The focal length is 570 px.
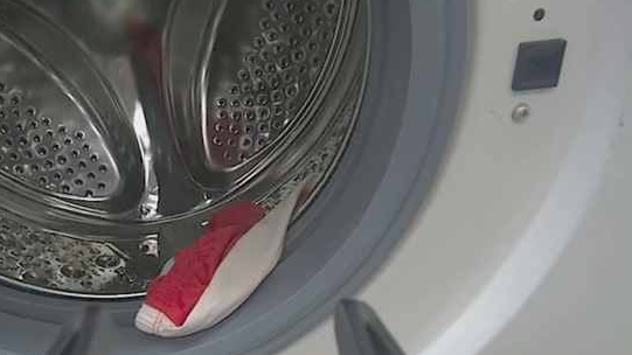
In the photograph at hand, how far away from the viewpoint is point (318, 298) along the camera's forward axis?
31.5 cm

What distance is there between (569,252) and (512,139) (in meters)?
0.07

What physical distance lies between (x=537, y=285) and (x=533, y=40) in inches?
5.08

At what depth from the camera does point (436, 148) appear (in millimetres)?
291

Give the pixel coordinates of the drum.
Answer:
[27,42]

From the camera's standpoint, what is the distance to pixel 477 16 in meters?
0.27

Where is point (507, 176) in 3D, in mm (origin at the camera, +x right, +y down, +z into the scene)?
(91, 1, 299)

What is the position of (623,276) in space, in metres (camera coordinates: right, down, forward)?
(0.165, 0.055, 0.335)

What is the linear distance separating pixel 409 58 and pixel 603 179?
115 millimetres

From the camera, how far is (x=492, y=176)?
0.30m

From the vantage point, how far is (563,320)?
1.127 feet

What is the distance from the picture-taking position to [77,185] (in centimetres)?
57.7

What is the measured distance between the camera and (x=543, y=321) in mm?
340

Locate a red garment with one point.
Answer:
(205, 272)

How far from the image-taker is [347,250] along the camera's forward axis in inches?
12.08

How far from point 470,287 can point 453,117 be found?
93 mm
